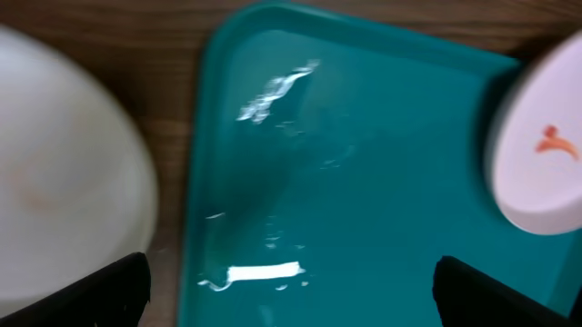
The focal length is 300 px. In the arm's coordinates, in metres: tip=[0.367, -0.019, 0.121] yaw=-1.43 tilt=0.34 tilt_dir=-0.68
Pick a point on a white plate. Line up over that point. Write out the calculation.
White plate: pixel (64, 182)
Going straight down, the gripper lands at: (248, 172)
Gap right in the image ≈ -0.118 m
Gap up in the image ≈ 0.001 m
Image right, in the arm's axes = (cos(yaw), sin(yaw)) = (cos(-1.43), sin(-1.43)) = (0.140, -0.990)
Image up, in the arm's axes = (-sin(yaw), cos(yaw)) = (0.990, 0.140)
Move = gap right × image right + gap up × image up = -0.118 × (0.140, -0.990) + 0.001 × (0.990, 0.140) = (-0.016, 0.117) m
Target = tip + move = (0.367, -0.019) + (-0.016, 0.117) = (0.351, 0.098) m
Length of the move = √((-0.016)² + 0.117²) = 0.118 m
Lined up to begin with (within 0.02 m)? 0.118 ≥ 0.02, so no
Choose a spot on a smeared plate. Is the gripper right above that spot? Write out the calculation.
Smeared plate: pixel (536, 155)
Going straight down, the gripper lands at: (248, 172)
Gap right in the image ≈ 0.271 m
Gap up in the image ≈ 0.002 m
Image right, in the arm's axes = (cos(yaw), sin(yaw)) = (cos(-1.43), sin(-1.43)) = (0.140, -0.990)
Image up, in the arm's axes = (-sin(yaw), cos(yaw)) = (0.990, 0.140)
Move = gap right × image right + gap up × image up = 0.271 × (0.140, -0.990) + 0.002 × (0.990, 0.140) = (0.040, -0.268) m
Target = tip + move = (0.367, -0.019) + (0.040, -0.268) = (0.407, -0.287) m
Length of the move = √(0.040² + (-0.268)²) = 0.271 m
Lined up (within 0.02 m)? 0.271 ≥ 0.02, so no
